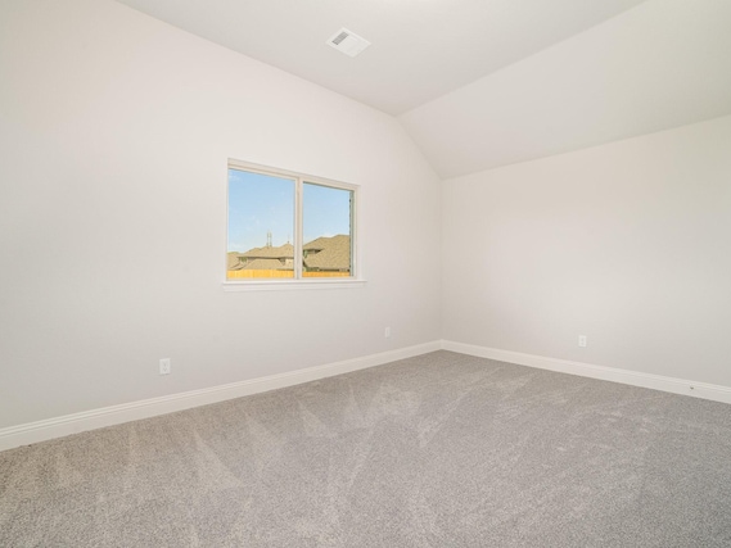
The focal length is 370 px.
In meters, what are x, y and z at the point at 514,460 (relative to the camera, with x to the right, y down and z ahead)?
(0.84, 1.04, 2.04)

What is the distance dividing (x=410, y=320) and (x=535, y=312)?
4.74 ft

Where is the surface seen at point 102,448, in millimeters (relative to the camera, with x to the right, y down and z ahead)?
(-1558, 1038, 2251)

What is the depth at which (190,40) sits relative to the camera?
115 inches

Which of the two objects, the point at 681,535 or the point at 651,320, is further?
the point at 651,320

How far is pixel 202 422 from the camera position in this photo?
2.63m

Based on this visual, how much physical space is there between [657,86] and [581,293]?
1.91 m

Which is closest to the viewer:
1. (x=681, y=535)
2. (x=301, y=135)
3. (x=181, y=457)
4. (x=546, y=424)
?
(x=681, y=535)

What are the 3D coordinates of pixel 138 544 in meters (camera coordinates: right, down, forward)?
(-0.86, 1.03, 1.44)

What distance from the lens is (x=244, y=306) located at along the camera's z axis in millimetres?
3226

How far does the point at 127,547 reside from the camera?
1.43m

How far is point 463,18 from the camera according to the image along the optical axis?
262 cm

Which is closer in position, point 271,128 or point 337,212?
point 271,128

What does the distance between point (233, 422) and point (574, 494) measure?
2.11 m

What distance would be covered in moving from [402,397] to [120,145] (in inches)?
112

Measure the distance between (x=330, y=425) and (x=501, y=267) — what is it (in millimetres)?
2871

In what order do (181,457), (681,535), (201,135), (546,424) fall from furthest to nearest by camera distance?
(201,135)
(546,424)
(181,457)
(681,535)

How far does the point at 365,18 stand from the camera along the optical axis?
8.78 ft

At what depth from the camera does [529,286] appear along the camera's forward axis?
163 inches

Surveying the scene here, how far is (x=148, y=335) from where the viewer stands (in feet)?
9.00

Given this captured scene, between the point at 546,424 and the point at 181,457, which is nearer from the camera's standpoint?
the point at 181,457

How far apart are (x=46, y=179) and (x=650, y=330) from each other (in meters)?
4.79

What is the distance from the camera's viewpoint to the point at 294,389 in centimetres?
335
